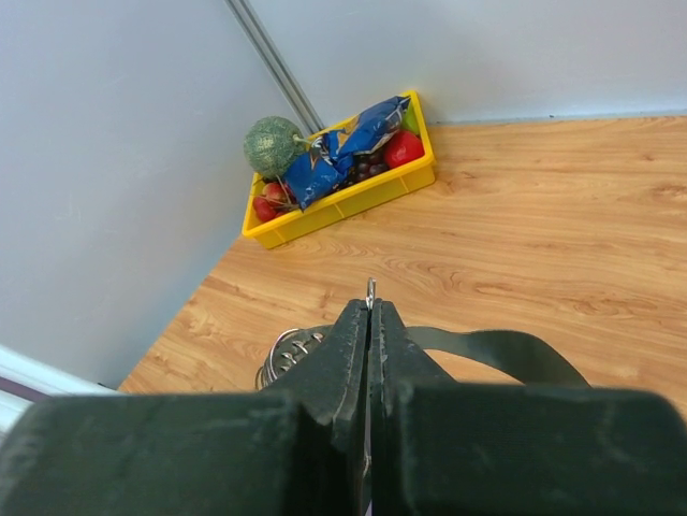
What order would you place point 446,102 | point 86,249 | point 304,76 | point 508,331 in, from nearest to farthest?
point 508,331, point 86,249, point 446,102, point 304,76

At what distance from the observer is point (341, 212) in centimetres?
82.0

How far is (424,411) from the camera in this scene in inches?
1.31

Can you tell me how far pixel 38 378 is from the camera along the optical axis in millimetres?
314

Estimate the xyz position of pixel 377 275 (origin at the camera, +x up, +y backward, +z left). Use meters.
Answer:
(-0.027, -0.706, -0.053)

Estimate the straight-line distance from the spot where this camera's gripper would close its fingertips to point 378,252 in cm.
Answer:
59.4

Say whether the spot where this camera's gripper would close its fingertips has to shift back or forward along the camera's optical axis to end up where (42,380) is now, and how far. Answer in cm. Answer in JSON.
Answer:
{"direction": "forward", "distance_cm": 16.6}

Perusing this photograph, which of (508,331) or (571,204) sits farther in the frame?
(571,204)

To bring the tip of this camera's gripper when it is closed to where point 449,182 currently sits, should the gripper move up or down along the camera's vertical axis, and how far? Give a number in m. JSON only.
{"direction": "up", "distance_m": 0.145}

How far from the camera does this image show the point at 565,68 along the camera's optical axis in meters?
0.693

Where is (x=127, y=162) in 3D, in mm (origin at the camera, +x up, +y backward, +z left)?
(172, -847, 389)

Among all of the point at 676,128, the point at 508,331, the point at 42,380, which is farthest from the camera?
the point at 676,128

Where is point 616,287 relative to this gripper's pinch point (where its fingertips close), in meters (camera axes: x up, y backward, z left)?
(-0.017, -0.359, -0.311)

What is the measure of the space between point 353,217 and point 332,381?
29.57 inches

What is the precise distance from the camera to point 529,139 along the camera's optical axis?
0.741 meters

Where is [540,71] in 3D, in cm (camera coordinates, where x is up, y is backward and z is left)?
(30.0, -72.0, -31.7)

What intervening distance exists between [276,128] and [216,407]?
883mm

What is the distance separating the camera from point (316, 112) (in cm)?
111.7

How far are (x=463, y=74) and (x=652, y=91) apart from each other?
299mm

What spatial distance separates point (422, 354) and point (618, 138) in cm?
70.6

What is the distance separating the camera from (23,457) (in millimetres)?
33

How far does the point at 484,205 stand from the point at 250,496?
0.704 m

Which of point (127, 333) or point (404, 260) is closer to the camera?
point (404, 260)

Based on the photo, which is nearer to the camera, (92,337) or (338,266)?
(338,266)

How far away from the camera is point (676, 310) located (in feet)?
1.514

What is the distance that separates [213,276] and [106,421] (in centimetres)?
92.0

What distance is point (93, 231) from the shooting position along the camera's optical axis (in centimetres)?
82.3
